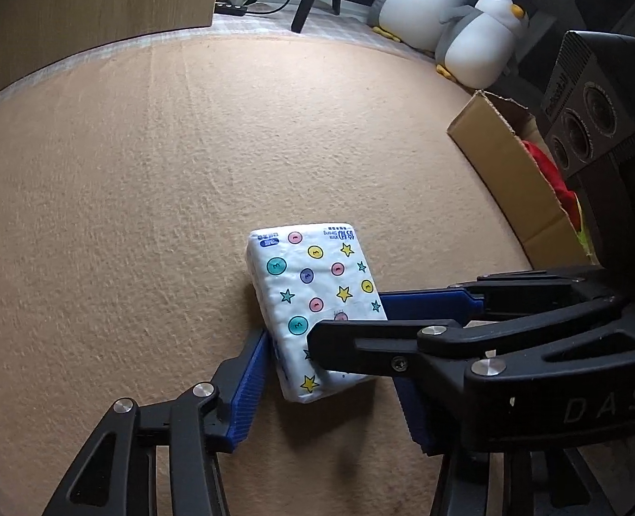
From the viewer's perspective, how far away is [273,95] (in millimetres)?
209

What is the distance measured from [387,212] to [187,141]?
0.144 meters

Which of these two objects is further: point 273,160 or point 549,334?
point 273,160

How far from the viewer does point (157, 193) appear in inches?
5.64

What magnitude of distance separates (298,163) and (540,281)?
15.9 centimetres

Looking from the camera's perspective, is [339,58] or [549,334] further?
[339,58]

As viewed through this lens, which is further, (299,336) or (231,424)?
(299,336)

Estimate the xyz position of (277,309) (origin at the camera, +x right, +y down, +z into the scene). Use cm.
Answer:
(-1.6, 2.0, 10.8)

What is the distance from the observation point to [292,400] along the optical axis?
0.339ft

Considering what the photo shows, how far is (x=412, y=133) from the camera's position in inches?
9.65

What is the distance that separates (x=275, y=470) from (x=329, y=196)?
158 millimetres

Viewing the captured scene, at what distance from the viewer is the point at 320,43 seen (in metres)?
0.286

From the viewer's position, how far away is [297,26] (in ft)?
0.933

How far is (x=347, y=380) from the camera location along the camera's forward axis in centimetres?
10.8

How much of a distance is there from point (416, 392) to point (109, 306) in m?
0.138

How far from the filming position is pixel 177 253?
0.440ft

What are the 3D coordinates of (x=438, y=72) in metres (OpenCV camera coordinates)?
(0.200, -0.312, 0.373)

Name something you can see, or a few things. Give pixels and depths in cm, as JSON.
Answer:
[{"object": "tissue pack", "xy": [313, 309], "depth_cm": 11.3}]
